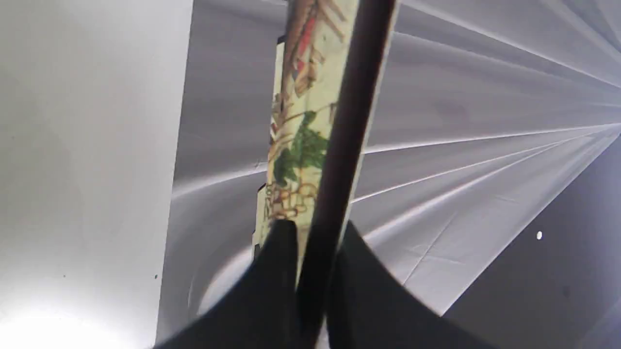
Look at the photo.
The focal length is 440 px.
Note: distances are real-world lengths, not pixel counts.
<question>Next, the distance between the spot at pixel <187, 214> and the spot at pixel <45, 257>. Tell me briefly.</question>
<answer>approx 1.29 meters</answer>
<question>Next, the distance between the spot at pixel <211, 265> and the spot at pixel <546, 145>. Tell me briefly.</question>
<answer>approx 1.25 meters</answer>
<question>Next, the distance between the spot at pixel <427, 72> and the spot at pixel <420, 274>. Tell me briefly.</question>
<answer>approx 0.89 meters</answer>
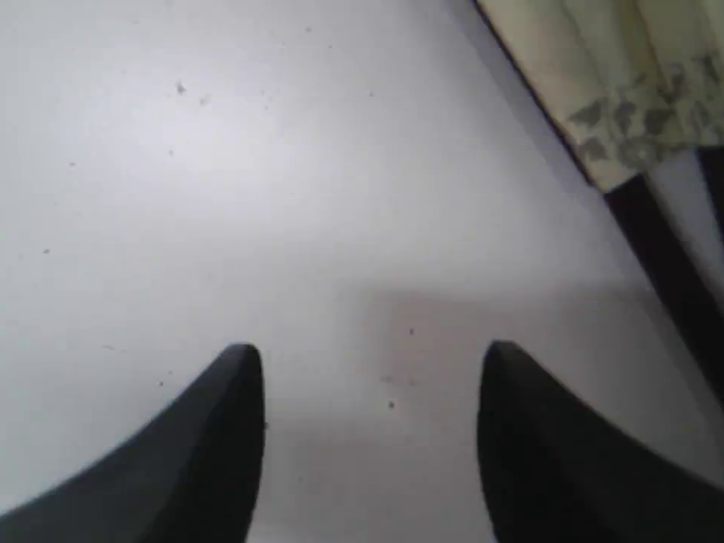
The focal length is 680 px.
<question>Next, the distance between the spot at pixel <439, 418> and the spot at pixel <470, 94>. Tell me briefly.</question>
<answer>approx 0.08 meters</answer>
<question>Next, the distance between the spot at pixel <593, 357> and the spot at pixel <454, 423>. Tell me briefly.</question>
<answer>approx 0.04 meters</answer>
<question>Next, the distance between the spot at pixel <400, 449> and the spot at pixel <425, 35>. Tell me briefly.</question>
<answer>approx 0.11 meters</answer>
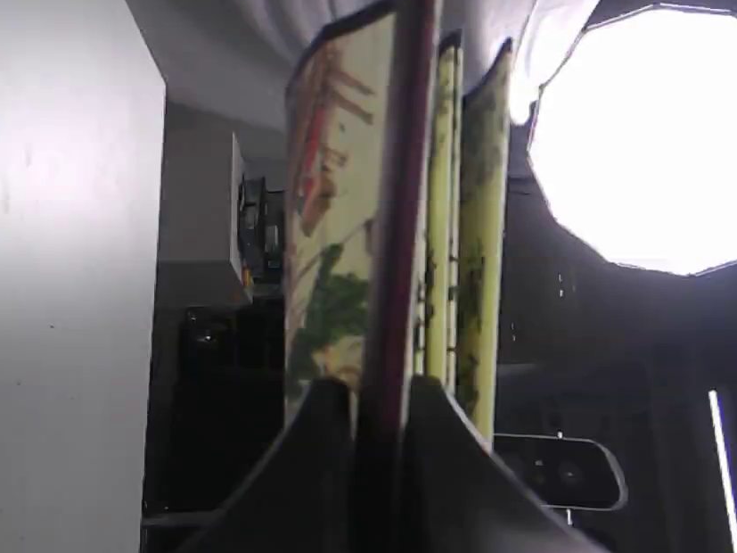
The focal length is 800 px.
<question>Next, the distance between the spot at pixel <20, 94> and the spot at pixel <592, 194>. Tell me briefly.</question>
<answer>approx 2.79 meters</answer>
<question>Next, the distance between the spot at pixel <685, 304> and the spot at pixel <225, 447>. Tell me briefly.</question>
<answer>approx 2.82 meters</answer>
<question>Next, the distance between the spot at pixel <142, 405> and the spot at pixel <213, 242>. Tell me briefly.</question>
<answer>approx 1.73 meters</answer>
